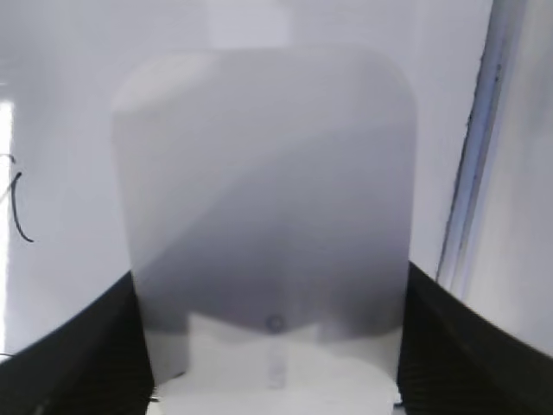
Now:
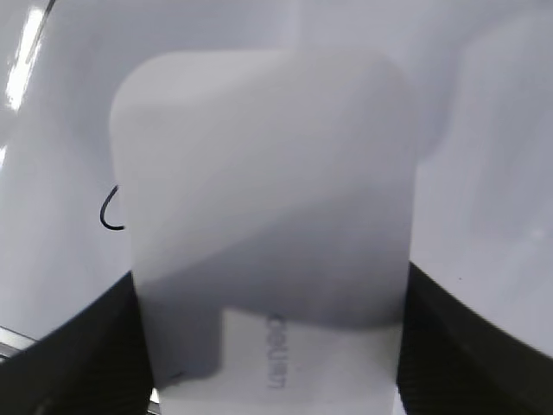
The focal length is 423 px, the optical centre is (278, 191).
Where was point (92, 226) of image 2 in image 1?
out of view
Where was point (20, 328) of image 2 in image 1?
out of view
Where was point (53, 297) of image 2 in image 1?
out of view
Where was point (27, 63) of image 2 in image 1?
out of view
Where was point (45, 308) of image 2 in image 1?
out of view
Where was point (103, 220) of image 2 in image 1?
out of view
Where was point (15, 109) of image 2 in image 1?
out of view
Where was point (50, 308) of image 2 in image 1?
out of view
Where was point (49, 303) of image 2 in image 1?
out of view
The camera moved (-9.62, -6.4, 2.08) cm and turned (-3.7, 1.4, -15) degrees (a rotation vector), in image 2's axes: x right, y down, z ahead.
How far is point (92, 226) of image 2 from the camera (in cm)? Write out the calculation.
Match in image 1: out of view, so can't triangulate
Estimated depth ≈ 24.8 cm
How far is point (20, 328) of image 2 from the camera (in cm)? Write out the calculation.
Match in image 1: out of view, so can't triangulate
Estimated depth ≈ 26.1 cm
